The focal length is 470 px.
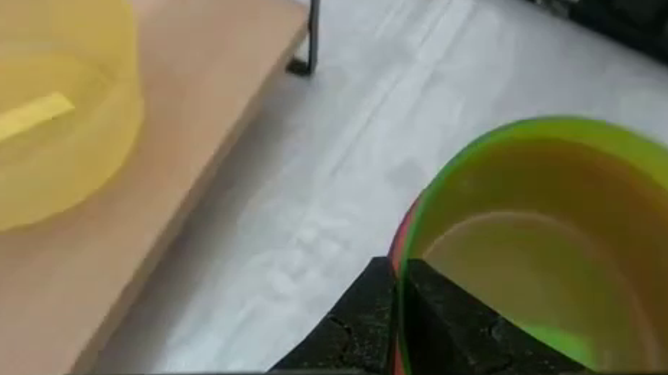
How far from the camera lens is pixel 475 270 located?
0.464 feet

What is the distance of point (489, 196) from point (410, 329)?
0.07 metres

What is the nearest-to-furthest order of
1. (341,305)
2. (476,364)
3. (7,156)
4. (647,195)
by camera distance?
(476,364), (341,305), (647,195), (7,156)

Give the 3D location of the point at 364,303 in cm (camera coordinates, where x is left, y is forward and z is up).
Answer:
(-0.5, 7.9, -2.0)

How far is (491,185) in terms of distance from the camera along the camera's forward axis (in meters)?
0.14

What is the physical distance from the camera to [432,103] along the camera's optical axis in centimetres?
29.8

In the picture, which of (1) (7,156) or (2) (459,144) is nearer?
(1) (7,156)

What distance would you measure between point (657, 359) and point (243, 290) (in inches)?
6.75

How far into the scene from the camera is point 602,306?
0.474 feet

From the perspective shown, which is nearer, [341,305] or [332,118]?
[341,305]

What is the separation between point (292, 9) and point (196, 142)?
0.09 metres

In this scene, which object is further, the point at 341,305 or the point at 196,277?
the point at 196,277

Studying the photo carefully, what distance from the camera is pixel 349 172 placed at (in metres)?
0.27

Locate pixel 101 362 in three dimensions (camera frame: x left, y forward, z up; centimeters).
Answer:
(10.2, 20.8, -7.7)

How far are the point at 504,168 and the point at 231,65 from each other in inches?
5.78

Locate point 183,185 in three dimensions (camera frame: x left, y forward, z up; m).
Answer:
(0.064, 0.203, 0.001)

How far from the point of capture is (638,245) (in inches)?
5.68

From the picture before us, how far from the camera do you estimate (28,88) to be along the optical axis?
0.21m

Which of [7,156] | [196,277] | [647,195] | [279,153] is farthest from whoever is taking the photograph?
[279,153]

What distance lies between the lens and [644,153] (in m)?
0.14

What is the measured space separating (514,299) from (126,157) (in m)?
0.16

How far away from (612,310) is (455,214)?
0.200ft

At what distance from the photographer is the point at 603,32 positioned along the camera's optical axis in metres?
0.34
